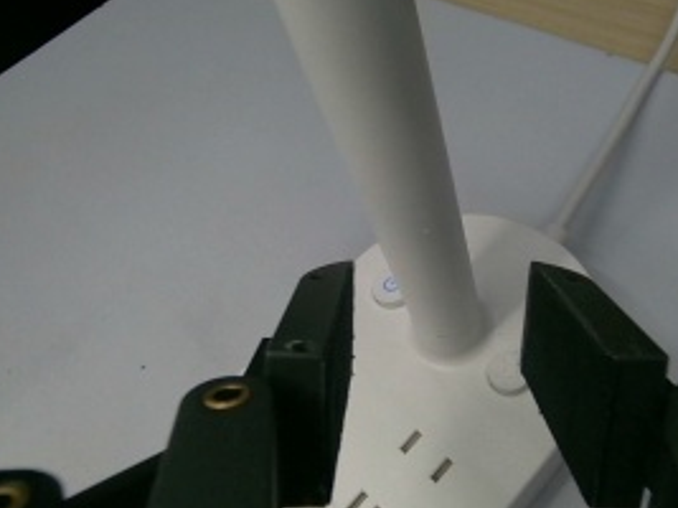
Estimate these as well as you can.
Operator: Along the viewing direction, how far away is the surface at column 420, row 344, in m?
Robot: 0.176 metres.
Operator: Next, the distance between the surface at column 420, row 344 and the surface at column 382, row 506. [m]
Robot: 0.050 metres.
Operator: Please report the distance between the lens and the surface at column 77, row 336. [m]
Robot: 0.281 metres.
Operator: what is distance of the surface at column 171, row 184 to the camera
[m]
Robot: 0.326 metres.
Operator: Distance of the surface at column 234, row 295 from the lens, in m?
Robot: 0.262 metres.
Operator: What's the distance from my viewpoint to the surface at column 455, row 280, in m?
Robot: 0.146 metres.
